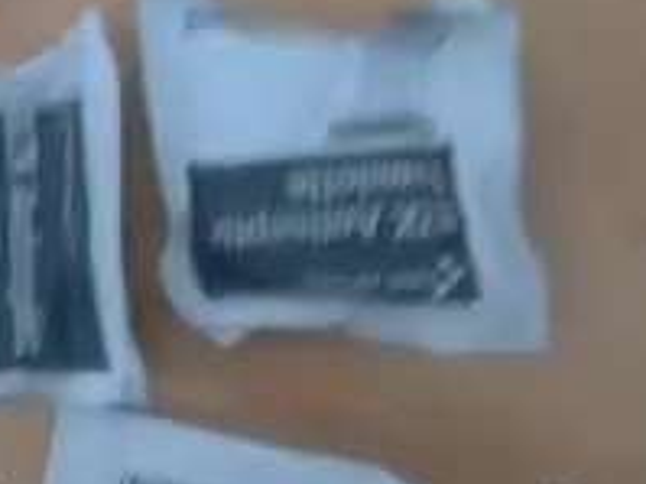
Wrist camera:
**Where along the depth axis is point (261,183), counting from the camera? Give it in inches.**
5.3 in

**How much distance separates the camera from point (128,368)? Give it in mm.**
135 mm

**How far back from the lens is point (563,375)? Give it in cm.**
14.3 cm

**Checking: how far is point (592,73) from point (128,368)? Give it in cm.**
7.2 cm

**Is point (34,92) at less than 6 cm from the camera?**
no

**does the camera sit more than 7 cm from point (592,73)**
yes

